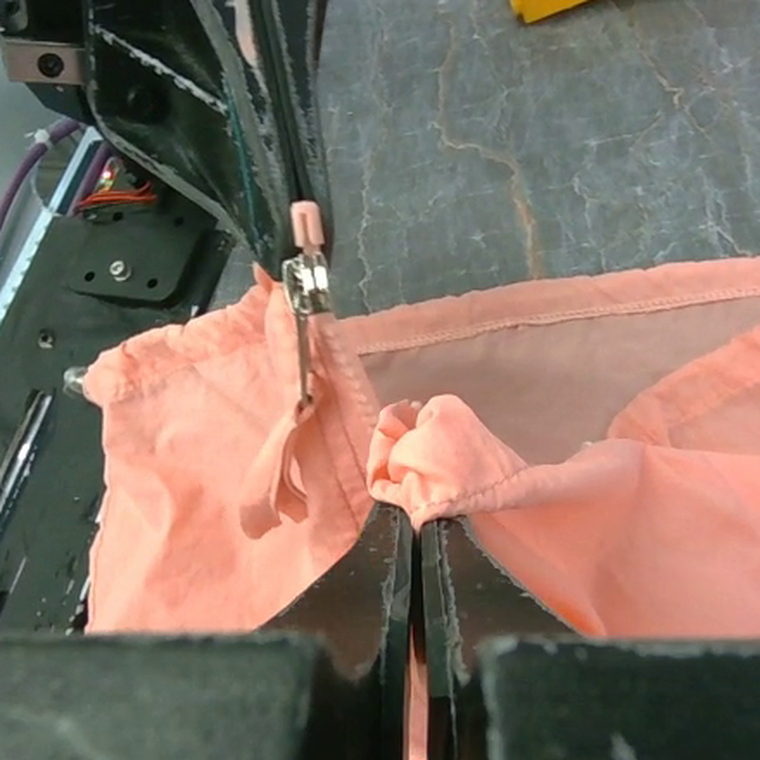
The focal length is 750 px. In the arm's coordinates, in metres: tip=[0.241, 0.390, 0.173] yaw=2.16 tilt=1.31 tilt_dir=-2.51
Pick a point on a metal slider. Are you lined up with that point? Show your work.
Metal slider: pixel (306, 268)
Spot straight below the gripper: (420, 501)
Gap right in the image: about -0.019 m
Gap up in the image: about 0.040 m
Image right, in the arm's axes = (cos(yaw), sin(yaw)) = (cos(2.16), sin(2.16)) = (-0.556, 0.831)
Image up, in the arm's axes = (-sin(yaw), cos(yaw)) = (-0.831, -0.556)
Move = gap right * image right + gap up * image up = -0.019 * (-0.556, 0.831) + 0.040 * (-0.831, -0.556) = (-0.023, -0.038) m
Goal = tip + move = (0.241, 0.390) + (-0.023, -0.038) = (0.218, 0.352) m
Distance to move = sqrt((-0.023)^2 + (-0.038)^2) = 0.044 m
Lined up (within 0.02 m)? 0.044 >= 0.02, so no
